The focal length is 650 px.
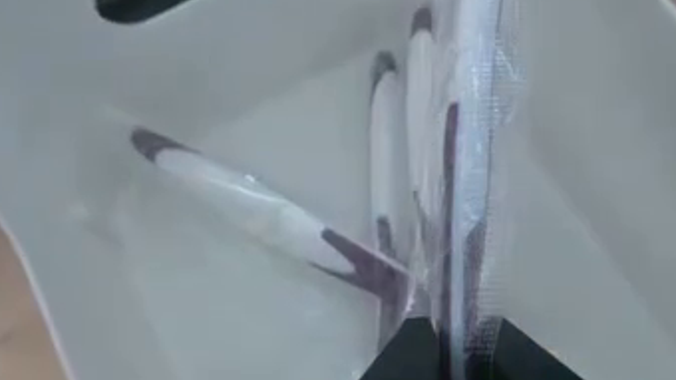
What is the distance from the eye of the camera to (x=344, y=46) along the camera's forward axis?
209mm

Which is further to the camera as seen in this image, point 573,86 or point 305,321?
point 573,86

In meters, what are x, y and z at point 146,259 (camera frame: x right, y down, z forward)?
(-0.054, 0.020, 0.190)

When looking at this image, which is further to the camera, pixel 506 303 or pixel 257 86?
pixel 257 86

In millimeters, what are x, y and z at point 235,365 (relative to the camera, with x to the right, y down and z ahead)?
(-27, 47, 174)

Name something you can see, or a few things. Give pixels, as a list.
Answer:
- wrapped purple-accented toothbrush (464, 112)

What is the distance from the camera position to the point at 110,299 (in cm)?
18.1

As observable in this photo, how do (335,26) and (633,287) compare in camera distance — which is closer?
(633,287)

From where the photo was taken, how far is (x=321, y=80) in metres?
0.209

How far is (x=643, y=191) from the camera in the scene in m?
0.187

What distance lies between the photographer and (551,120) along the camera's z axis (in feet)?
0.655

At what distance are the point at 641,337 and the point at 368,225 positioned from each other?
0.083 m

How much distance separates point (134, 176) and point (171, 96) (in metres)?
0.026

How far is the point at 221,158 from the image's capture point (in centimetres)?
20.1

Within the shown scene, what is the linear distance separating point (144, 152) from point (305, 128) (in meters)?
0.047

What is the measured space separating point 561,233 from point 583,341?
0.032 meters

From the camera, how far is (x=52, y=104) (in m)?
0.174

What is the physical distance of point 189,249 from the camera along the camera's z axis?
18.9 cm
